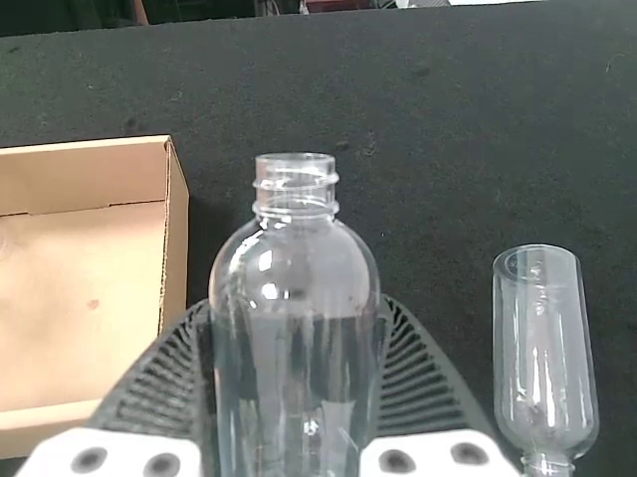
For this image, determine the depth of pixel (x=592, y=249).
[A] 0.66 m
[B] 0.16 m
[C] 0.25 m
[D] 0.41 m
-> [C] 0.25 m
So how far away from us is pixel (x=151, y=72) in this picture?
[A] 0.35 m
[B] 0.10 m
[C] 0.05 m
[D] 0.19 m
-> [A] 0.35 m
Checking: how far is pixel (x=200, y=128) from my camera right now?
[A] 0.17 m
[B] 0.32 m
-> [B] 0.32 m
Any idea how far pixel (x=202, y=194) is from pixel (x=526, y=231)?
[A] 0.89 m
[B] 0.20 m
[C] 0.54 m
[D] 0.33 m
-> [B] 0.20 m
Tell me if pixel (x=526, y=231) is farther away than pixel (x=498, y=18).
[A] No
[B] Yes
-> [A] No
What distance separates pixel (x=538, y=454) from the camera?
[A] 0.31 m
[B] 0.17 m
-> [B] 0.17 m
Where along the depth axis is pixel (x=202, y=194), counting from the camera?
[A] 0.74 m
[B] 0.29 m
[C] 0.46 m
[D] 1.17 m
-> [B] 0.29 m
